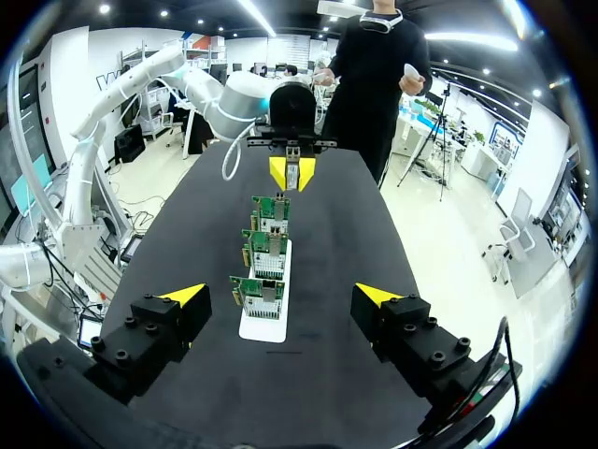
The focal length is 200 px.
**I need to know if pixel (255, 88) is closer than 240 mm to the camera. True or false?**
False.

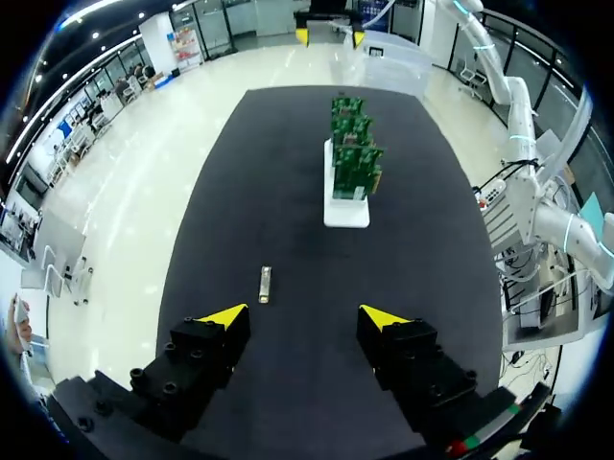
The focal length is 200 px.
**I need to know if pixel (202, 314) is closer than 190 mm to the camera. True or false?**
False.

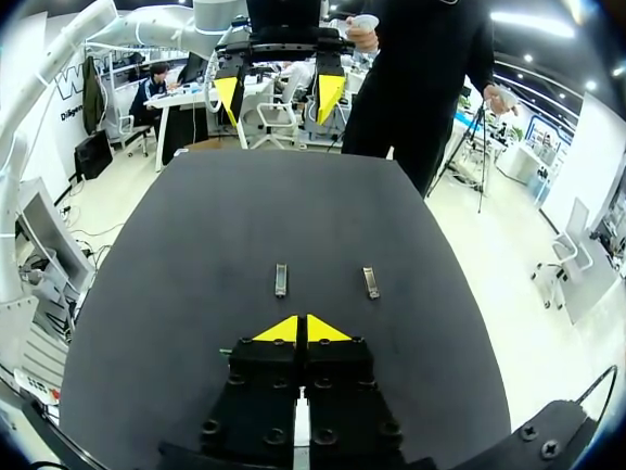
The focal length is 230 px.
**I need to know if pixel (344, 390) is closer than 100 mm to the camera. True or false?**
True.

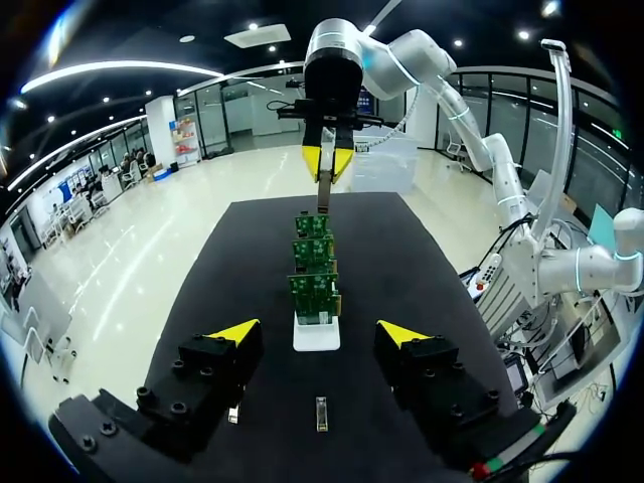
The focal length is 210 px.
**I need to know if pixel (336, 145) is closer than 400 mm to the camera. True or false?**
True.

